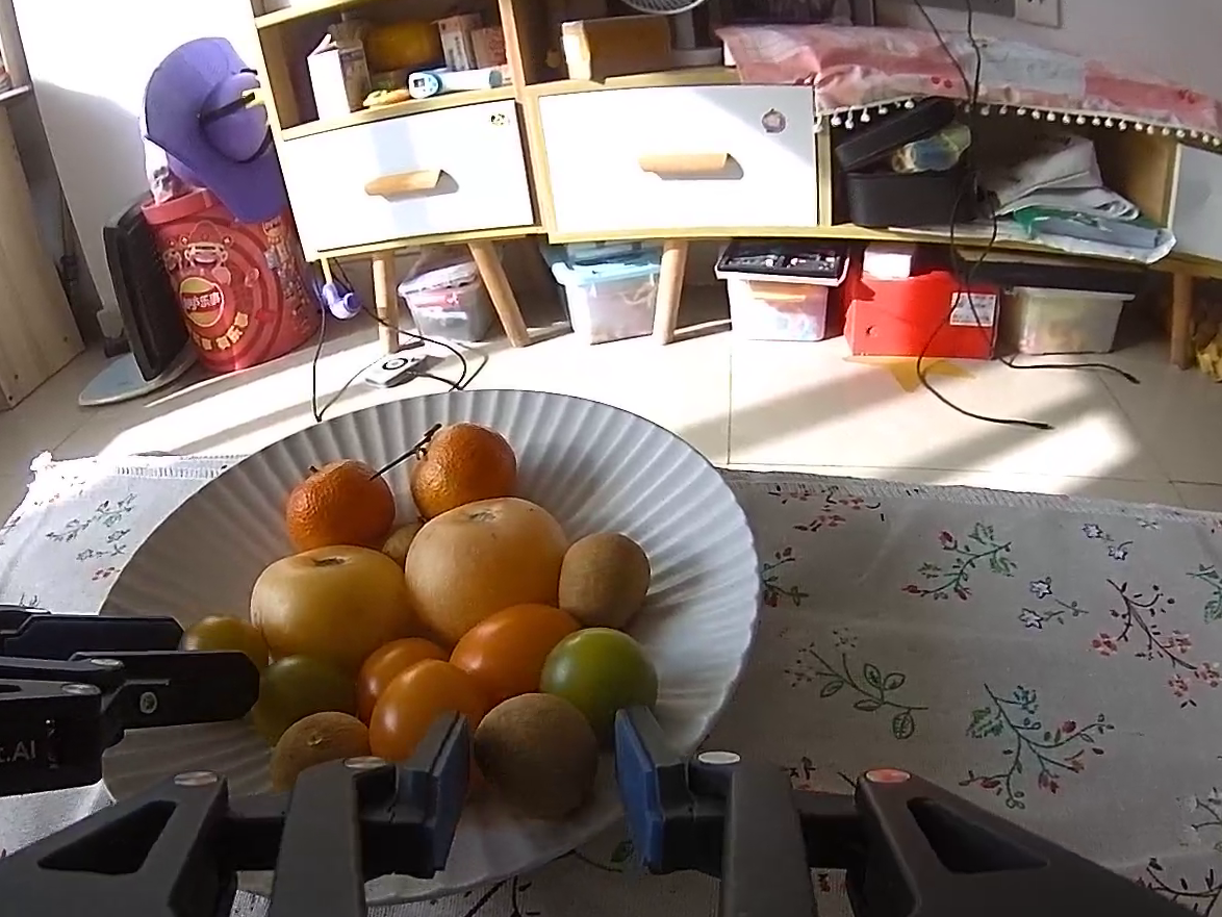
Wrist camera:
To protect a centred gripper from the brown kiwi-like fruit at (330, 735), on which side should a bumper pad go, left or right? left
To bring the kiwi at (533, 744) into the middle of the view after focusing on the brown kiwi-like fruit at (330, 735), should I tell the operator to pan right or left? right
